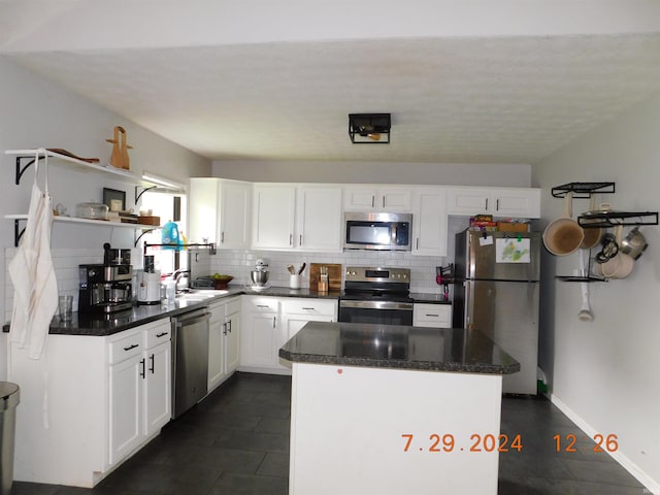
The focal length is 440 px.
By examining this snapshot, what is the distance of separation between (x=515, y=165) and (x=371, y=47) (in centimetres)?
343

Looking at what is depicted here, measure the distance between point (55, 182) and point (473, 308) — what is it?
359 cm

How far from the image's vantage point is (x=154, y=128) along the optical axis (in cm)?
396

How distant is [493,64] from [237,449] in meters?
2.87

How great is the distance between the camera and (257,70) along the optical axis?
2.58 meters

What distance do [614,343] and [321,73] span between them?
2731 millimetres

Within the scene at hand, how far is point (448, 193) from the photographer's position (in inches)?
190

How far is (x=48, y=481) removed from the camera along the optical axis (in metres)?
2.55

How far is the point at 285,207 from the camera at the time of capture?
504 centimetres

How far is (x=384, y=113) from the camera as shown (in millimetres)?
3303

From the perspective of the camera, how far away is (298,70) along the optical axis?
2.55 metres

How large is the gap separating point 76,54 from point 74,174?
3.04ft

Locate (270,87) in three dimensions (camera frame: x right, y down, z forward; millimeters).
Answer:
(-379, -1024, 2842)

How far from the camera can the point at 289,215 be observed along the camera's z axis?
198 inches

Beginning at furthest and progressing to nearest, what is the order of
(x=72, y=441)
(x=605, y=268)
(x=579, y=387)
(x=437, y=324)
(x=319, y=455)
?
(x=437, y=324)
(x=579, y=387)
(x=605, y=268)
(x=72, y=441)
(x=319, y=455)

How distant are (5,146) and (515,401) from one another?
174 inches

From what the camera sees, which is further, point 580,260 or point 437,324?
point 437,324

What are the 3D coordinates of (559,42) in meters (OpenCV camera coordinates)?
(1.09, -0.97, 2.11)

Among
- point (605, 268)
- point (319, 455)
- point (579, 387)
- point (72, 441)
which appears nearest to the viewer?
point (319, 455)

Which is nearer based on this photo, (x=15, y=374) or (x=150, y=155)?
(x=15, y=374)

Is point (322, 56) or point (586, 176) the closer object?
point (322, 56)

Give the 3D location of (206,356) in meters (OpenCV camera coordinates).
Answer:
(-1.06, 0.94, 3.83)

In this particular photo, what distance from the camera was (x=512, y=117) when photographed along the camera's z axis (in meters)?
3.31
